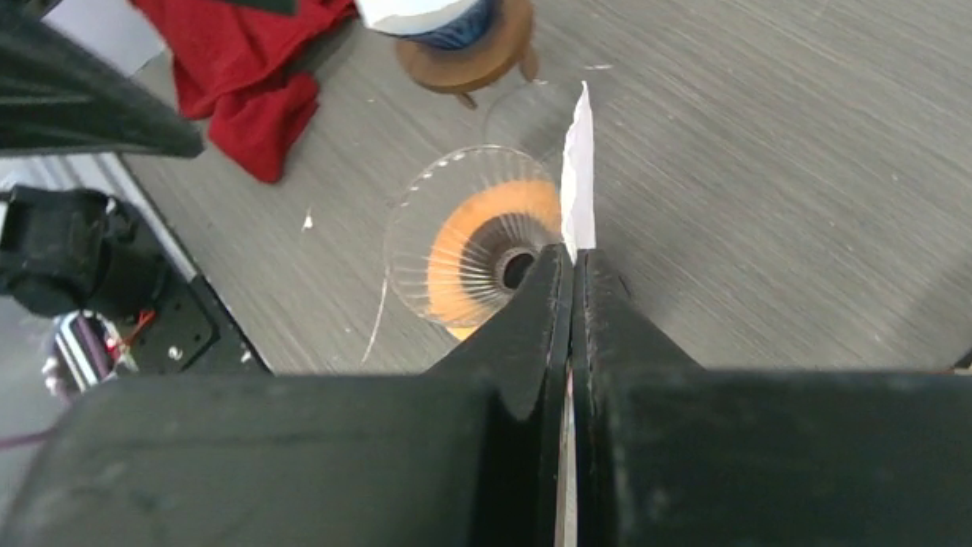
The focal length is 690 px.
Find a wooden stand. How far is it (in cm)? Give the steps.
Pixel: (460, 72)
Endpoints: (425, 87), (533, 15)
Apparent size = sqrt((533 - 425)^2 + (87 - 15)^2) = 130 px
Actual size: about 8.7 cm
Distance from the camera = focal length * actual size / apparent size = 690 * 8.7 / 130 = 46.2 cm
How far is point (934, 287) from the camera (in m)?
0.463
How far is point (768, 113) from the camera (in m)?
0.546
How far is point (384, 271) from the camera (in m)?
0.573
